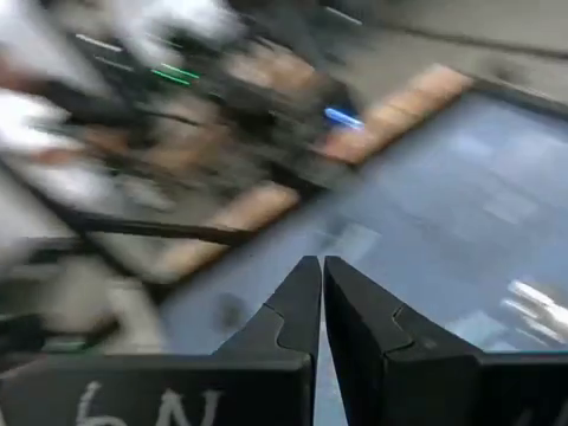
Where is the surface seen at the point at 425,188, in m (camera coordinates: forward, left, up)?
(0.530, -0.196, 0.034)

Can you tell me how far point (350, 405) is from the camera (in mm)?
81

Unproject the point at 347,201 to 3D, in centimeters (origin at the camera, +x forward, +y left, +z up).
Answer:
(60.8, -10.0, 1.8)

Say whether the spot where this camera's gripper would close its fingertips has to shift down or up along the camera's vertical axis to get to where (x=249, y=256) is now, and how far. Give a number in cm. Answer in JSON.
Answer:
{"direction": "down", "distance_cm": 5.5}

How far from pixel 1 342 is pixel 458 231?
78.5 cm

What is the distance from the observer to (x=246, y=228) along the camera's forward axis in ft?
2.299

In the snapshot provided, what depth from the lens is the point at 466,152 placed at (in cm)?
53.7

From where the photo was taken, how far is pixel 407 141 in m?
0.632

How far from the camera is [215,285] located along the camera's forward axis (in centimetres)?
64.2

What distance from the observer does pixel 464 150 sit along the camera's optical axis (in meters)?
0.542

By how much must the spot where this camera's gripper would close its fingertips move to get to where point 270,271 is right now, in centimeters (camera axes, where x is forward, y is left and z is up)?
(48.0, 3.3, -7.1)

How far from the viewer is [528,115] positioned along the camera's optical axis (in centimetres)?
52.0

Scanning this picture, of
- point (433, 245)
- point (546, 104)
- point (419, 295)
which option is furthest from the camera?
point (546, 104)

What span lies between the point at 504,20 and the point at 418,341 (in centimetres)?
288.8

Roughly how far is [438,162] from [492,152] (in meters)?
0.073

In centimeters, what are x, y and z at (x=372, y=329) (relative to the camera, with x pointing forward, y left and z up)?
(6.6, -1.5, -2.0)

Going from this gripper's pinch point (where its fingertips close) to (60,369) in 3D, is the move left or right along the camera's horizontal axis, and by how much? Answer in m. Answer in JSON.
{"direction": "left", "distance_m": 0.032}

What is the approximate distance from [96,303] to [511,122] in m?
0.759

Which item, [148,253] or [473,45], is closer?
[148,253]

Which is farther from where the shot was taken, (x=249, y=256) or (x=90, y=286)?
(x=90, y=286)

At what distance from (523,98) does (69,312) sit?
2.782ft

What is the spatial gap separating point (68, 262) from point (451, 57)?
7.843 ft

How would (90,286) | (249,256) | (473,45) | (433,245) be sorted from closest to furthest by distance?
(433,245) → (249,256) → (90,286) → (473,45)

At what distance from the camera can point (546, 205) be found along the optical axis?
41.1cm

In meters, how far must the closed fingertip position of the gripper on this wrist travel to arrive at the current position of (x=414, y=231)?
0.409

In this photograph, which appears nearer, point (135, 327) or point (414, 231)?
point (414, 231)

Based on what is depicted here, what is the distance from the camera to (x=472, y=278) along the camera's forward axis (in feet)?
1.308
